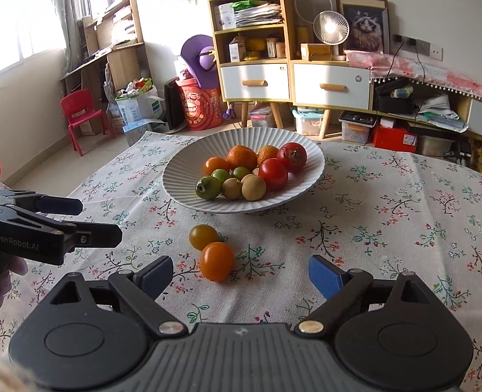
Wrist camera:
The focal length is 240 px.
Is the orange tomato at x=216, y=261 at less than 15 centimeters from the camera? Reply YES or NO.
NO
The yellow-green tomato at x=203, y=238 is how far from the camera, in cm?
The camera is 23.0 centimeters from the yellow-green tomato at x=203, y=238.
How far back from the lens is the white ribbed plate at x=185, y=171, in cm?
I'd say 31.8 centimeters.
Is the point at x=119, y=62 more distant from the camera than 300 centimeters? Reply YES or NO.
NO
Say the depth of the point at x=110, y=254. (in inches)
Around 9.9 inches.
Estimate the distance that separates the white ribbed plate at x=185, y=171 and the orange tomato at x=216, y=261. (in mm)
I'd say 157 millimeters.
